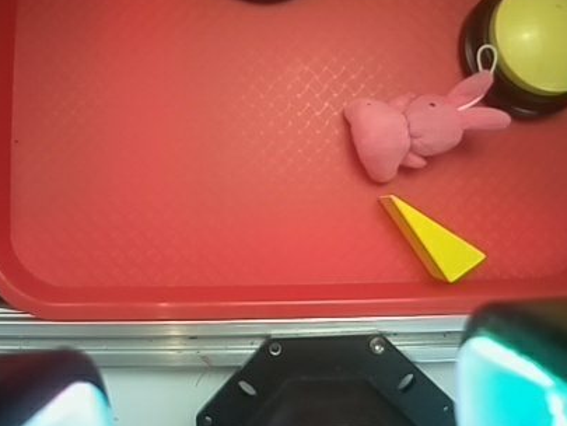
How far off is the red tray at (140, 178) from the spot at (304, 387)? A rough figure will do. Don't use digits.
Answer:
six inches
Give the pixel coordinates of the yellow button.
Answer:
(541, 41)
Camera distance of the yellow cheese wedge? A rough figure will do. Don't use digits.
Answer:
ten inches
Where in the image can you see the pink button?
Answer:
can't see any pink button
